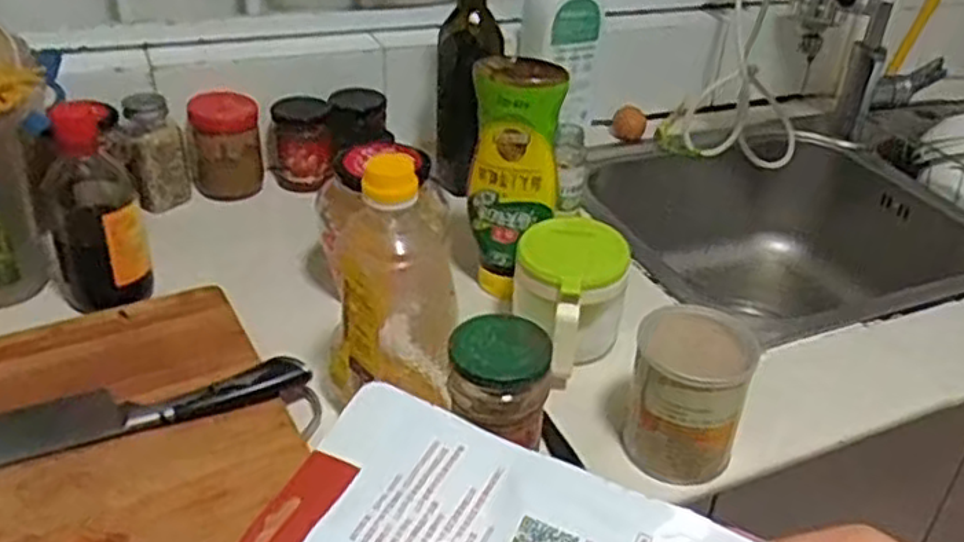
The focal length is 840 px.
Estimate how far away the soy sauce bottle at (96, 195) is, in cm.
70.4
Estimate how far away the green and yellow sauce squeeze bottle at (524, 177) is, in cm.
75.1
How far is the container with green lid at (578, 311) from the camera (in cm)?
71.4
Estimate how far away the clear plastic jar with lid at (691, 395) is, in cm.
62.5
